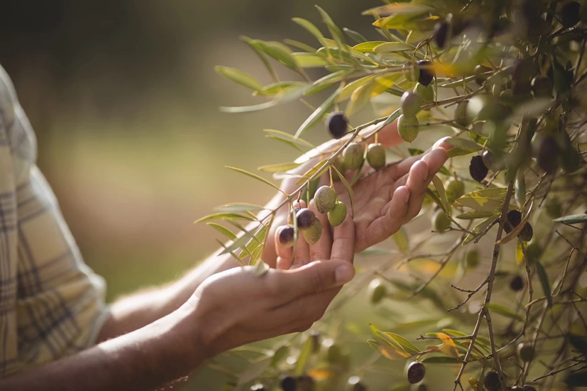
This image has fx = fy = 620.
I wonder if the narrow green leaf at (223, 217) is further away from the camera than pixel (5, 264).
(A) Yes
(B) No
(B)
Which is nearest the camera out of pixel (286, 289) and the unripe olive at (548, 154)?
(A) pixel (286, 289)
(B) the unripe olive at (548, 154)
(B)
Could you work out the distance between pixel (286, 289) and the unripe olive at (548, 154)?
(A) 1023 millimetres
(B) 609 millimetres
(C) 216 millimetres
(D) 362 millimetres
(C)
